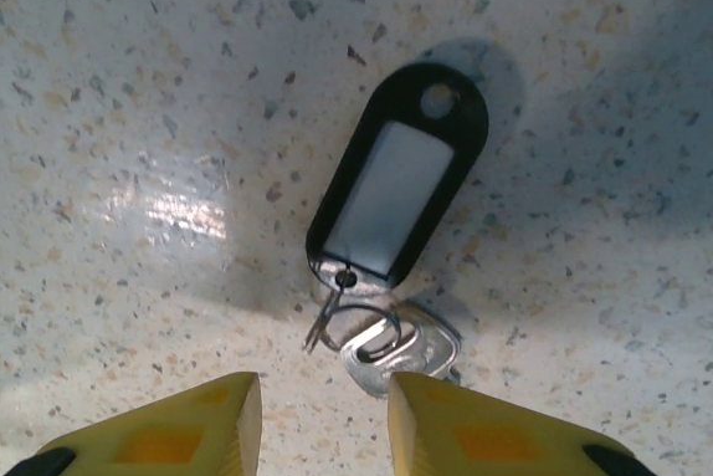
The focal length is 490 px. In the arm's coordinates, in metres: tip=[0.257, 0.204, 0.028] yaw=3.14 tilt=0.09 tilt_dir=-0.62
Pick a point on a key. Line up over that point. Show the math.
Key: at (396, 348)
Going straight down, the gripper lands at: (330, 336)
Gap right in the picture ~ 0.015 m
Gap up in the picture ~ -0.003 m
Picture right, in the arm's axes = (cos(yaw), sin(yaw)) = (cos(3.14), sin(3.14)) = (-1.000, 0.002)
Picture up, in the arm's axes = (-sin(yaw), cos(yaw)) = (-0.002, -1.000)
Move = gap right * picture right + gap up * picture up = 0.015 * (-1.000, 0.002) + (-0.003) * (-0.002, -1.000) = (-0.015, 0.003) m
Goal = tip + move = (0.257, 0.204) + (-0.015, 0.003) = (0.242, 0.207) m
Length of the move = sqrt((-0.015)**2 + 0.003**2) = 0.015 m
Lined up before moving (within 0.02 m)? 0.015 < 0.02, so yes
